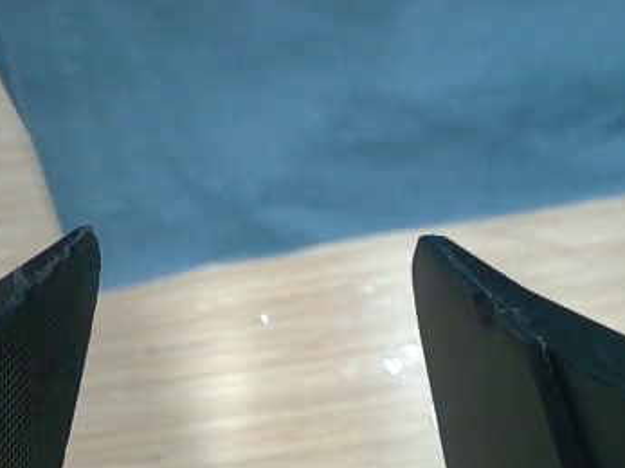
What's the distance from my viewpoint to point (x=146, y=260)?
[A] 0.250 m [B] 0.080 m [C] 0.442 m [D] 0.141 m
[A] 0.250 m
Depth of point (x=6, y=409) from the viewer?
[A] 0.197 m [B] 0.047 m [C] 0.096 m
[C] 0.096 m
Which is at less depth: point (x=454, y=371) or point (x=530, y=407)?
[A] point (x=530, y=407) [B] point (x=454, y=371)
[A] point (x=530, y=407)
Could you estimate how far point (x=598, y=350) is from the camera?
[A] 0.040 m [B] 0.088 m
[B] 0.088 m
Quick one: depth of point (x=222, y=269)?
[A] 0.256 m [B] 0.499 m [C] 0.131 m
[A] 0.256 m
Distance of point (x=589, y=454) from the lens?
[A] 0.031 m [B] 0.048 m [C] 0.075 m [D] 0.117 m
[C] 0.075 m
What's the length of the vector from point (x=589, y=454) to point (x=598, y=350)? Measure in m.
0.017 m
